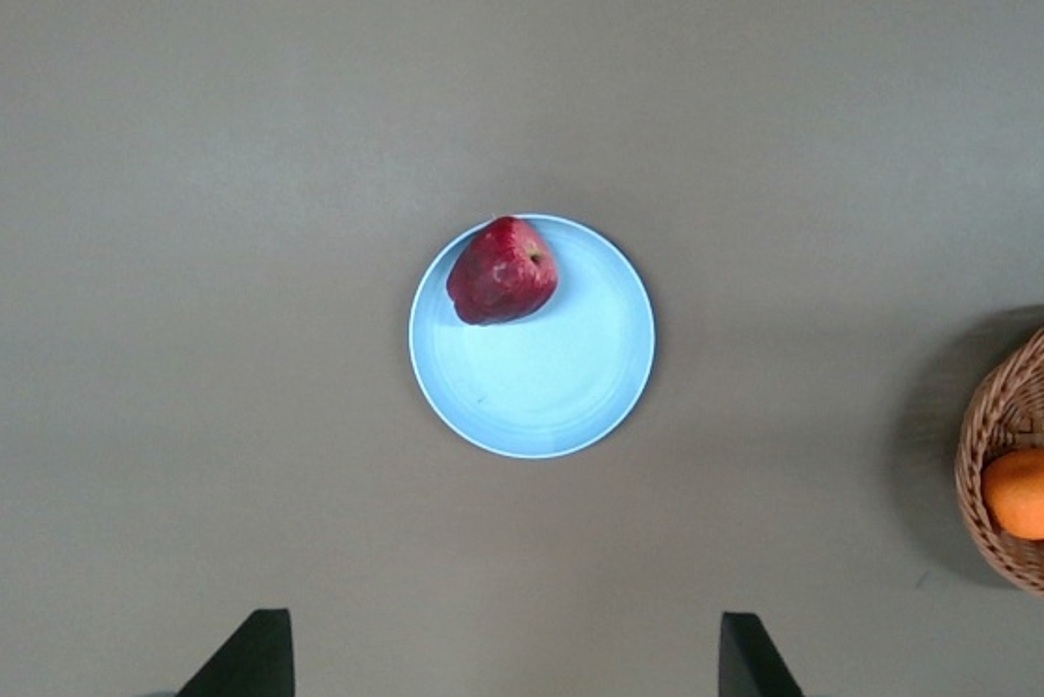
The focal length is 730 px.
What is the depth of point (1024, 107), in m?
0.557
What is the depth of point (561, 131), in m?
0.575
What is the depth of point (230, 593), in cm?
66.3
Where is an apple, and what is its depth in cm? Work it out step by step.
Position in the image: (503, 271)
Edge pixels: (450, 298), (548, 249)
Span in the image = √((548 - 450)² + (298 - 249)²) = 110 px
Actual span ≈ 8.3 cm
Distance = focal length · actual span / span in the image = 730 · 8.3 / 110 = 55.1 cm
